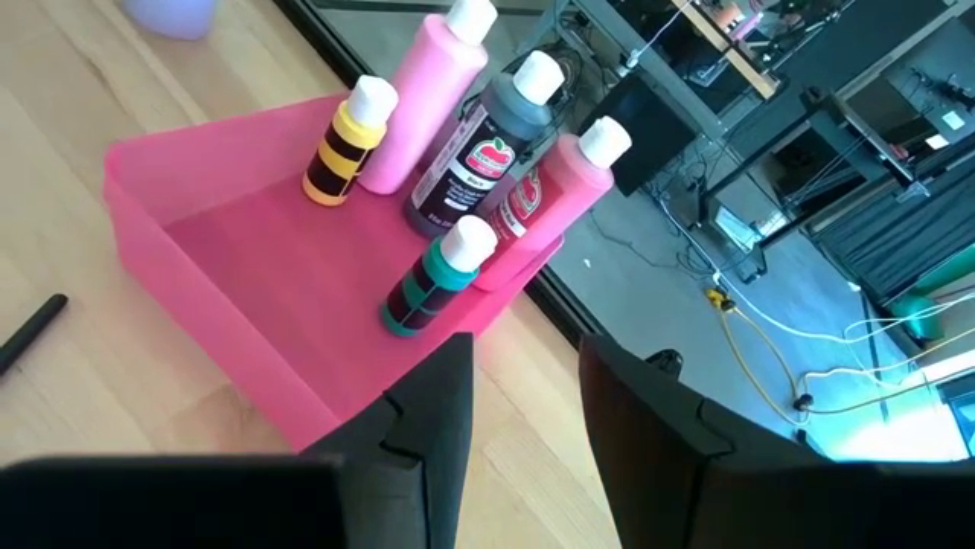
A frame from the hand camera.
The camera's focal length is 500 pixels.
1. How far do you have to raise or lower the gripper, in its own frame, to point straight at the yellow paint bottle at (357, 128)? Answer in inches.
up by 1.2
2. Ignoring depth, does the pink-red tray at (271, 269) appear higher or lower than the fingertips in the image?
higher
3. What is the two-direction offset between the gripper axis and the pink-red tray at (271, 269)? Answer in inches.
left by 5.8, down by 2.1
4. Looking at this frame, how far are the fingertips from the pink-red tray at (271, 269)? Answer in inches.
9.9
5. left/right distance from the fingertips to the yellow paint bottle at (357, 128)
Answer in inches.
left by 3.7
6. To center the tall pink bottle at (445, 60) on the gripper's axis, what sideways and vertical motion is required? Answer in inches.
left by 1.4, up by 2.8
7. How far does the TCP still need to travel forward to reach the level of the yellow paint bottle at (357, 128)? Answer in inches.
9.2
